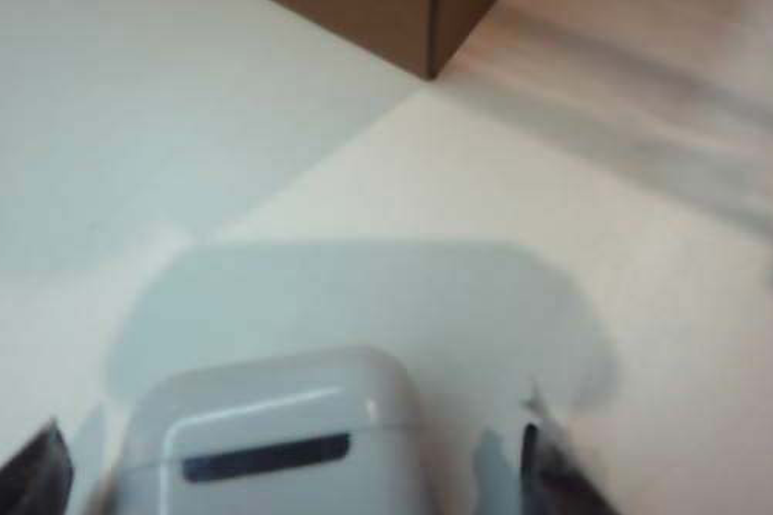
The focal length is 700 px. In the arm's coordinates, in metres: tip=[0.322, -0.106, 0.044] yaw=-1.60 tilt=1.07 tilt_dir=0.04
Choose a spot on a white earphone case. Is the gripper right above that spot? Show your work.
White earphone case: at (276, 449)
Where the gripper would land: (314, 478)
Error right in the image ≈ -0.006 m
Error up in the image ≈ 0.005 m
Image right, in the arm's axes = (cos(yaw), sin(yaw)) = (cos(-1.60), sin(-1.60)) = (-0.029, -1.000)
Image up, in the arm's axes = (-sin(yaw), cos(yaw)) = (1.000, -0.029)
Move = error right × image right + error up × image up = -0.006 × (-0.029, -1.000) + 0.005 × (1.000, -0.029) = (0.005, 0.006) m
Target = tip + move = (0.322, -0.106) + (0.005, 0.006) = (0.327, -0.100) m
Distance to move = √(0.005² + 0.006²) = 0.008 m
Lined up (within 0.02 m)? 0.008 < 0.02, so yes
